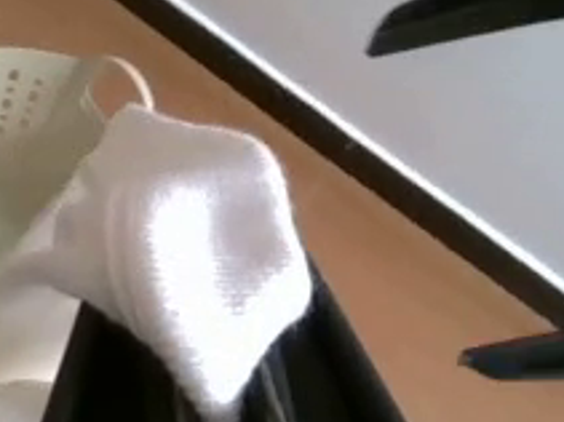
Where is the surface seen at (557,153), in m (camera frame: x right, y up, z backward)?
(0.420, 0.089, -1.477)

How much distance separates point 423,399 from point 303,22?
66.3 cm

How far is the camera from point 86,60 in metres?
1.159

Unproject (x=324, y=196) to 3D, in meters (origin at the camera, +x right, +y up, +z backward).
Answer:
(0.069, 0.027, -1.630)

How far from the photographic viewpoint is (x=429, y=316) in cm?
159.7

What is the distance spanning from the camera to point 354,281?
1569 mm

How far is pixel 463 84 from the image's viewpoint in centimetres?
145.8

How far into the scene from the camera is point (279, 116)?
167.1cm

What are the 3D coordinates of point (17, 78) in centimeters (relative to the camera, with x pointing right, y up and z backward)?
(-37.2, 18.8, -119.8)

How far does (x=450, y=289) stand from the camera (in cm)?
163.7

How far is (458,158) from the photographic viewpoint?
1.576 m

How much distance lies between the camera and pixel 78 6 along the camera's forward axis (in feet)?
5.349

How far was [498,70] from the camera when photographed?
141.3 cm

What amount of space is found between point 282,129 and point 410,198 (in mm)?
265
